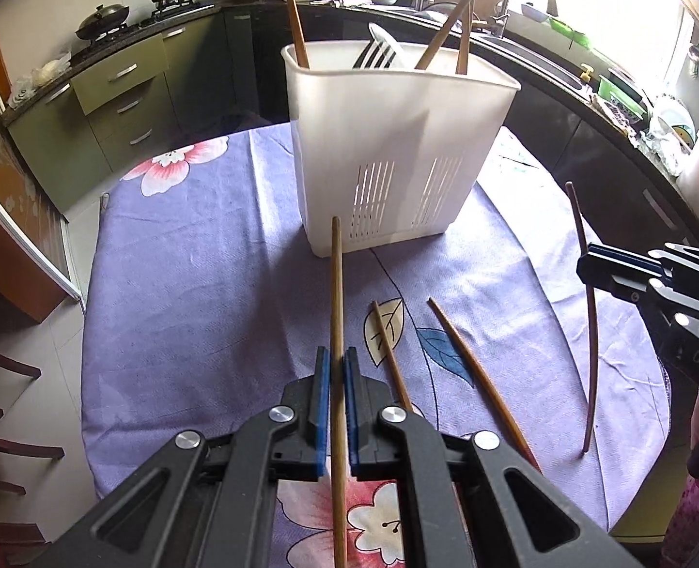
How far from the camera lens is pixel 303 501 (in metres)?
0.155

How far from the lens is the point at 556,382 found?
207mm

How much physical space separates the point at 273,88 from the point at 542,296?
1.534 meters

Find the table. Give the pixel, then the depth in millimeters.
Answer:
(202,276), 233 millimeters

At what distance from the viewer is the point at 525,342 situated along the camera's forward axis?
22.5 cm

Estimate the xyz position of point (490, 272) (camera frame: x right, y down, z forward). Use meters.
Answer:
(0.132, -0.010, 0.257)

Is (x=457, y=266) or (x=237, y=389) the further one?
(x=457, y=266)

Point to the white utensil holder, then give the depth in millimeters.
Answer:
(396, 160), 173 millimeters

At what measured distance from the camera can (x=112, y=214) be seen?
263mm

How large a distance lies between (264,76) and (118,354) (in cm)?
155.2

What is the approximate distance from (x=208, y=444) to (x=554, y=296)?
1.013 ft

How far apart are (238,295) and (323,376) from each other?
0.495ft

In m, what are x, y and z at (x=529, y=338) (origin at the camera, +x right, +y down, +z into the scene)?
(0.160, 0.048, 0.227)

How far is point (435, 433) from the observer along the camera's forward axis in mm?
71

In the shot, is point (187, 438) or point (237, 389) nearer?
point (187, 438)

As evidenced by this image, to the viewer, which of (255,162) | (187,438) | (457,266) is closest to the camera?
(187,438)

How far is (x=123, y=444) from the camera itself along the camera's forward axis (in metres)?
0.153

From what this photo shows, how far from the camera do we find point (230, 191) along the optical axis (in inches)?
11.22

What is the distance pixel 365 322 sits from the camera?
0.737 ft
